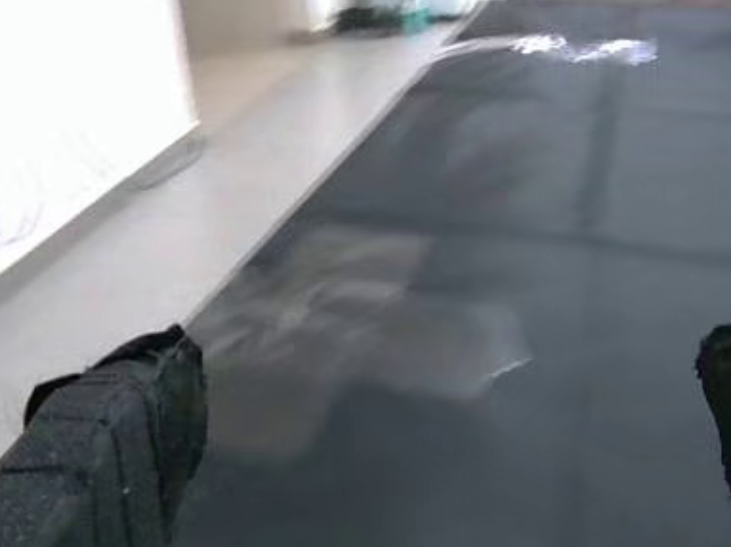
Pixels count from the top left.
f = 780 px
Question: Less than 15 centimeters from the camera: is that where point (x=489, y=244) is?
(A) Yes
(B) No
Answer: B

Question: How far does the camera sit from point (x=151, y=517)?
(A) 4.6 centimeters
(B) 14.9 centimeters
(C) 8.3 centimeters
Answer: C

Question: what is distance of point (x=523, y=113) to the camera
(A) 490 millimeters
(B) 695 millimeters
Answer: A

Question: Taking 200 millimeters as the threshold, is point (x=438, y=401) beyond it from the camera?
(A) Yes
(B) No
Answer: A

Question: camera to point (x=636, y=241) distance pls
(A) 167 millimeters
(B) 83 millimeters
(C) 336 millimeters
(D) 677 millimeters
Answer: C

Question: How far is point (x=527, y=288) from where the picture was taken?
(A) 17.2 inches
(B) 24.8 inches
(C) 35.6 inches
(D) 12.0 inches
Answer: D

